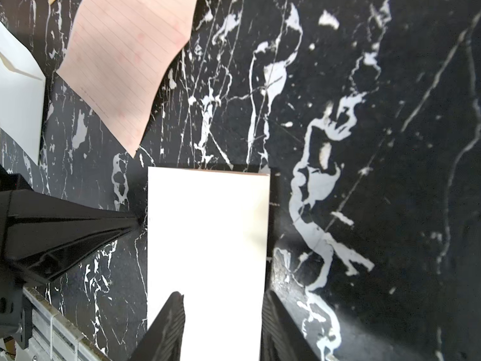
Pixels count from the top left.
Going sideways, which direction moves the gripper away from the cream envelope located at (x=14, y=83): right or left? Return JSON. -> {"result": "right"}
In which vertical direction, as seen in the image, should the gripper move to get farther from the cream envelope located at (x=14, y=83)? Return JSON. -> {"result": "down"}
